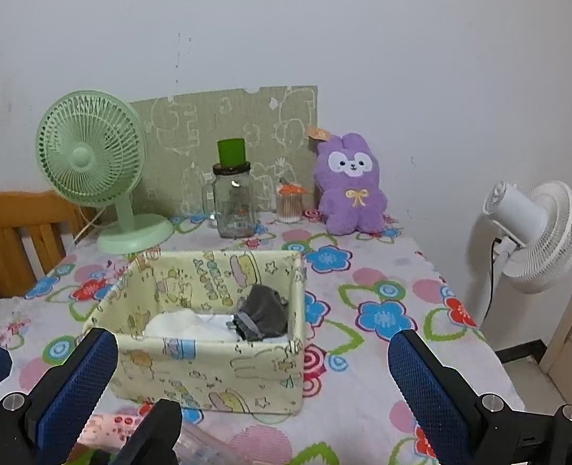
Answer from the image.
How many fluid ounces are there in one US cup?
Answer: Eight fluid ounces
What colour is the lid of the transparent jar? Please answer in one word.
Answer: Green
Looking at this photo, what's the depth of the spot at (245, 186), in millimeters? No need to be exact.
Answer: approx. 601 mm
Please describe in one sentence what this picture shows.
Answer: A table with a floral covering holds an open patterned box containing soft cloth items, with a fan, a jar, a plush toy and other objects around it, while black gripper parts appear at the lower edge.
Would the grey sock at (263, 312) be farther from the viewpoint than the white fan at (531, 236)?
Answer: no
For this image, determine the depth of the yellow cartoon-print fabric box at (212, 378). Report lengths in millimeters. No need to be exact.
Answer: approx. 248 mm
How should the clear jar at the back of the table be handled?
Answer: It should be gripped gently and kept upright, as it may be breakable.
